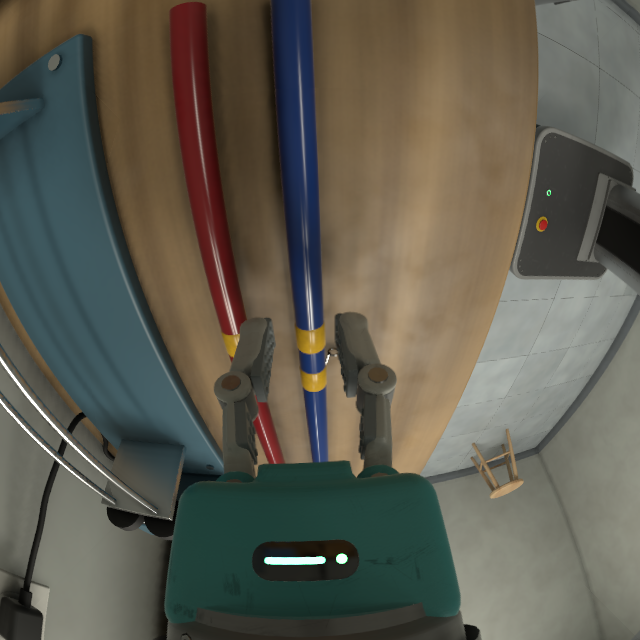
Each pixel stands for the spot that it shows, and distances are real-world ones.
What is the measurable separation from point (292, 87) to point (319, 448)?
0.756 feet

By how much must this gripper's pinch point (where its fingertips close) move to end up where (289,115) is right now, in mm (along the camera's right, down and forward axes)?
(-5, -84, -31)

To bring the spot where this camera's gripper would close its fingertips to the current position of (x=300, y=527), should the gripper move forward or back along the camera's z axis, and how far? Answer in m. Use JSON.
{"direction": "back", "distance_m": 0.074}

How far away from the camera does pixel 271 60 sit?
8.4cm

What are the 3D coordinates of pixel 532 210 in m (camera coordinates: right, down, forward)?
(0.594, -0.306, 0.638)

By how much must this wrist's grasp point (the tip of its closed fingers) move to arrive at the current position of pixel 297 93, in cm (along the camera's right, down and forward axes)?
(-0.2, -9.1, -3.6)

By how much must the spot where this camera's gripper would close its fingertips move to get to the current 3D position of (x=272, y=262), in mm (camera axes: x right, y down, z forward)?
(-17, -38, 20)

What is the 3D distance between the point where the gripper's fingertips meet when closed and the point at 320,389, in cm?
6.5

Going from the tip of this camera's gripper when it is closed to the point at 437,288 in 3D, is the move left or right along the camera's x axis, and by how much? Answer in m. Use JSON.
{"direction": "right", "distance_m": 0.071}

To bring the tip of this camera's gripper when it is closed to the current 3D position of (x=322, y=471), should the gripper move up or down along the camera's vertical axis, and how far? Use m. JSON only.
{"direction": "down", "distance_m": 0.023}

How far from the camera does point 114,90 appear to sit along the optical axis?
0.262ft

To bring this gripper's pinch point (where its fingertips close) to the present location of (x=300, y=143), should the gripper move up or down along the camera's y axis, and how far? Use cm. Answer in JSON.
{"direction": "up", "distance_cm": 7.5}

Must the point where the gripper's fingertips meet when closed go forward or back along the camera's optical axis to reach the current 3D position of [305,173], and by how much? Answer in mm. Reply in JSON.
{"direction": "back", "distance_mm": 17}

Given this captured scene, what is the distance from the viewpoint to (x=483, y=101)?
0.093 m

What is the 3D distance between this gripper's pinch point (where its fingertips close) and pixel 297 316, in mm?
28

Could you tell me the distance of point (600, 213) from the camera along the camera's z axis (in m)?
0.617

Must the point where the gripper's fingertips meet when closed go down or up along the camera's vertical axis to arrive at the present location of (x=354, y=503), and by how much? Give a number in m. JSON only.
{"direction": "down", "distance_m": 0.025}

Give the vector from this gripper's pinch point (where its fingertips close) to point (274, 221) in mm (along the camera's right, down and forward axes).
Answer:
(-14, -55, 8)
